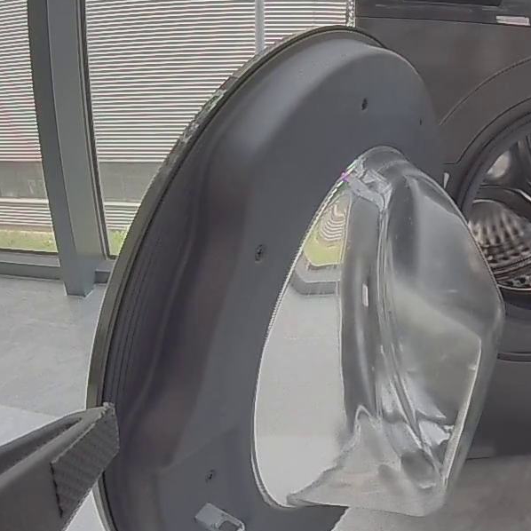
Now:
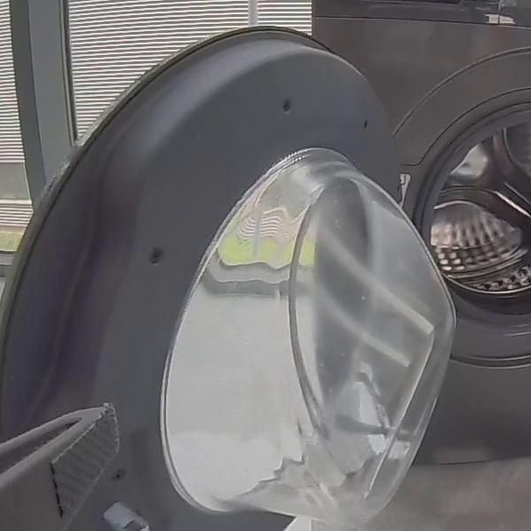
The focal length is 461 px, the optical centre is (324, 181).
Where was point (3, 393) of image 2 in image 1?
[108, 389]
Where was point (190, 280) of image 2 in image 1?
[283, 279]
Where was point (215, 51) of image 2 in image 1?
[299, 49]
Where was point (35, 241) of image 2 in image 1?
[143, 238]
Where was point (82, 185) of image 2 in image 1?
[187, 182]
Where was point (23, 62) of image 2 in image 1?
[41, 60]
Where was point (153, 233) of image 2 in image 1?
[257, 230]
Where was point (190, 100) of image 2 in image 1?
[288, 98]
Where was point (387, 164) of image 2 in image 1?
[436, 164]
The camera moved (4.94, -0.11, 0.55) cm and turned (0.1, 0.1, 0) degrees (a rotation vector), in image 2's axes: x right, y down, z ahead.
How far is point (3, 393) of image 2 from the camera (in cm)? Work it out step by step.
Same point in image 1: (108, 389)
Lens distortion: too large to triangulate
Estimated depth ≈ 17.5 cm
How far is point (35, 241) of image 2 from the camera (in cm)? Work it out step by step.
Same point in image 1: (143, 238)
Lens distortion: too large to triangulate
Estimated depth ≈ 18.1 cm
